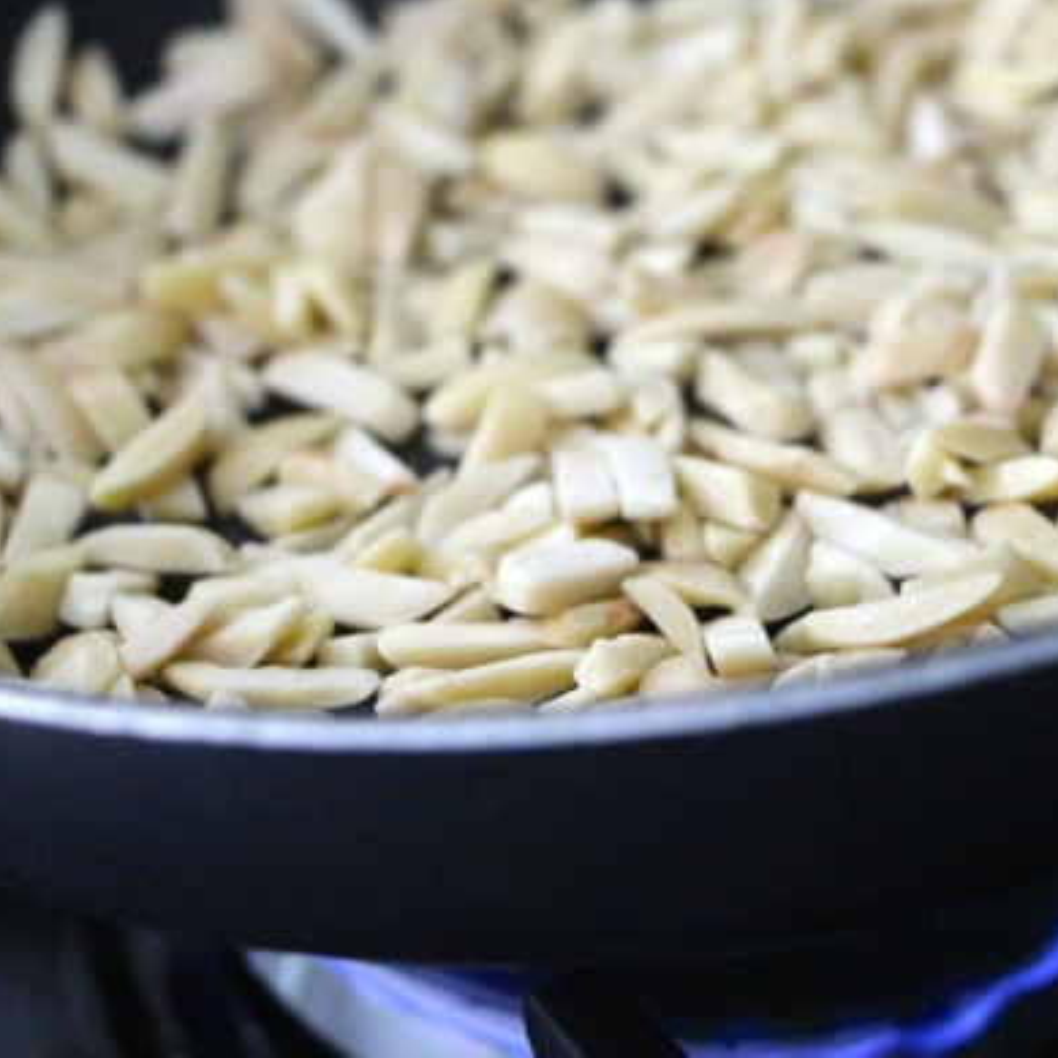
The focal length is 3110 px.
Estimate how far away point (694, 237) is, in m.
0.366
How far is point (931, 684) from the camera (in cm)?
23.5
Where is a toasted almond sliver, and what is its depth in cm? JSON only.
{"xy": [890, 616], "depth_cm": 28.4}
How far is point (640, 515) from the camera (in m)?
0.310
